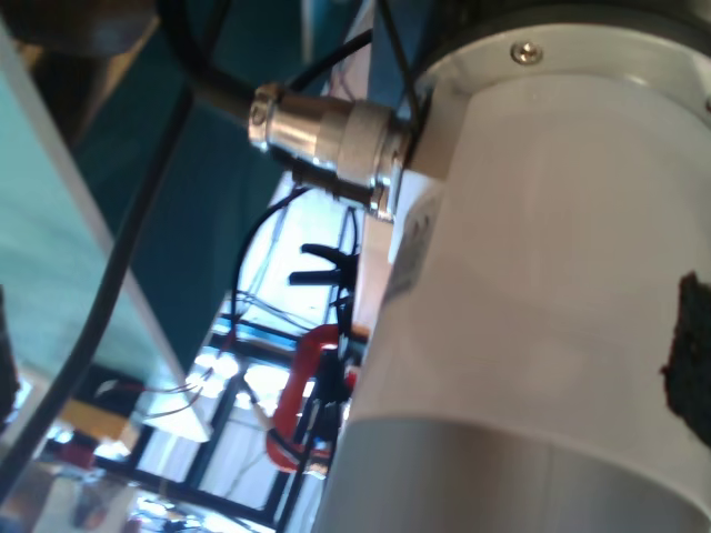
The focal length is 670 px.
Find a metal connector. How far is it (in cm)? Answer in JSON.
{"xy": [353, 139], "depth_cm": 20.5}
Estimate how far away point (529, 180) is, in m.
0.191
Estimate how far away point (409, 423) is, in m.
0.166
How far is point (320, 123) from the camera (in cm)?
21.0
